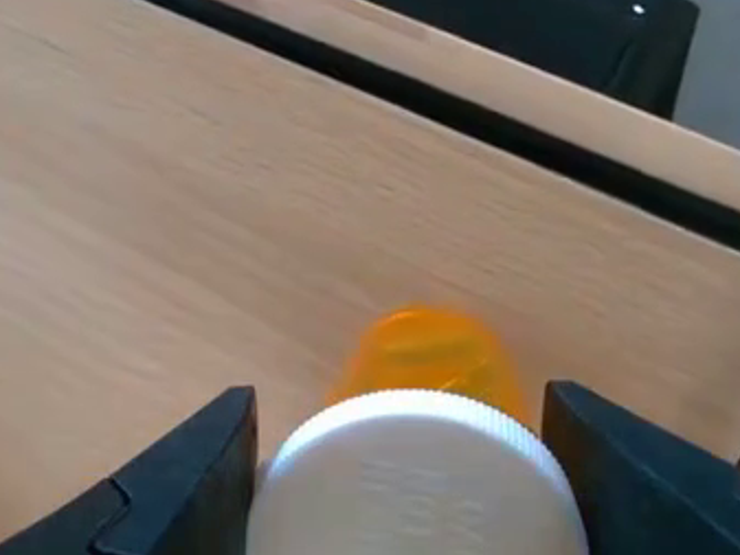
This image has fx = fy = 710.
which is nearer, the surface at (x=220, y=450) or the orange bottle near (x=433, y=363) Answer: The surface at (x=220, y=450).
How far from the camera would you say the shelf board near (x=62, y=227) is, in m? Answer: The depth is 0.176 meters.
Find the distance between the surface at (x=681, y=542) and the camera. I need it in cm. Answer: 7.0 centimeters or so.
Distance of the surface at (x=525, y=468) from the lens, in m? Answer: 0.086 meters or so.
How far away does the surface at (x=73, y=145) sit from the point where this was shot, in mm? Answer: Around 175 millimeters.
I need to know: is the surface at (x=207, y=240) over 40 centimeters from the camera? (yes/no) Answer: No
